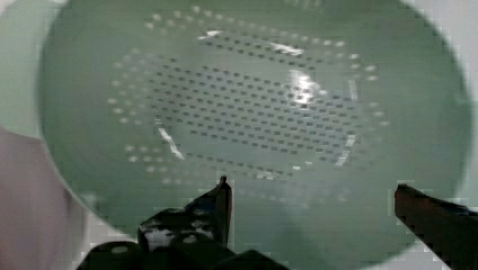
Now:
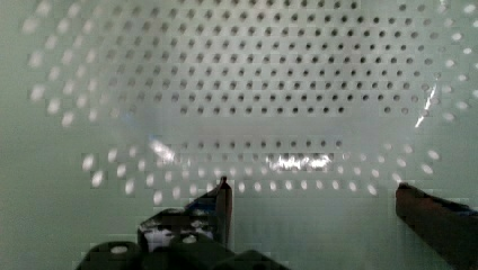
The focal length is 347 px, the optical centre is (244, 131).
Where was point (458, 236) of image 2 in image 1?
on the gripper
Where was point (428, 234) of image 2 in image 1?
on the gripper
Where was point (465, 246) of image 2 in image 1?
on the gripper
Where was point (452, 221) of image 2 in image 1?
on the gripper
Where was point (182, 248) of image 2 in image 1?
on the gripper
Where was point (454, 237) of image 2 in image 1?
on the gripper
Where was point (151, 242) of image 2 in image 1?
on the gripper
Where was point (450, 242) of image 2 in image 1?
on the gripper
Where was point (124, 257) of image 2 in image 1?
on the gripper
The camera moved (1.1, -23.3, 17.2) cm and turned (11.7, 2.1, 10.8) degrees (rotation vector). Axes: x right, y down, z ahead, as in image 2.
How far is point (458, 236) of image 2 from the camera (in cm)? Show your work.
Same point in image 1: it moves with the camera, so can't triangulate
Depth by eye ~ 12.4 cm
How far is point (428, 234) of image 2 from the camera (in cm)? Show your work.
Same point in image 1: it moves with the camera, so can't triangulate
Depth by eye ~ 14.4 cm
